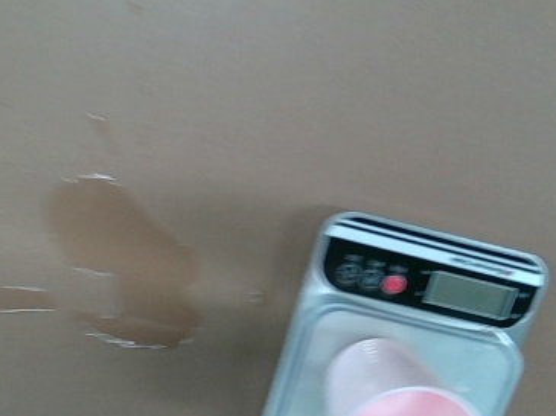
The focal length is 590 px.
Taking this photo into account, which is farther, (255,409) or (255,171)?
(255,409)

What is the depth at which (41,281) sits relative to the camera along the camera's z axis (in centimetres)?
37.0

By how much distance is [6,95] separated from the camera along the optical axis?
0.341 m

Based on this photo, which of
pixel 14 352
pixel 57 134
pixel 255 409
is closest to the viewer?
pixel 57 134

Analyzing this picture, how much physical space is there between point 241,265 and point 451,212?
138 millimetres

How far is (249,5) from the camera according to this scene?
1.130 ft

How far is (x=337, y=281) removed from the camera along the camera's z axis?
360mm

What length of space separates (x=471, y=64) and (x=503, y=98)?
2.9 centimetres

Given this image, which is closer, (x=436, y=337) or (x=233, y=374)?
(x=436, y=337)

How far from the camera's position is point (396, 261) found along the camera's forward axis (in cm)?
35.8

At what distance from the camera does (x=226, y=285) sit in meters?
0.383

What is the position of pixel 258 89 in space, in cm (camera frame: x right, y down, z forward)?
(-1.2, -6.9, 35.6)

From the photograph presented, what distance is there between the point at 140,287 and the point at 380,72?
0.199 metres

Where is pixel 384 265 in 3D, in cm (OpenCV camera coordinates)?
(6.3, 3.5, 35.8)

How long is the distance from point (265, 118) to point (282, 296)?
11.6cm

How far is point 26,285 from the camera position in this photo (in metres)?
0.370

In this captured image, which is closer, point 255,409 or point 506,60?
point 506,60

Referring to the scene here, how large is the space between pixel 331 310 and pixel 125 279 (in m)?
0.133

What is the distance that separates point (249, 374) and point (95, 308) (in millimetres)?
114

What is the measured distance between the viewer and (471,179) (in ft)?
1.245

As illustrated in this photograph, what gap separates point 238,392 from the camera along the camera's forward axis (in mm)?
403

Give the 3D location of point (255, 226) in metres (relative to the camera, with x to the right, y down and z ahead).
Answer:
(-0.015, 0.012, 0.376)

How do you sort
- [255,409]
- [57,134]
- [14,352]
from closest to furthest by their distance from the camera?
[57,134] → [14,352] → [255,409]
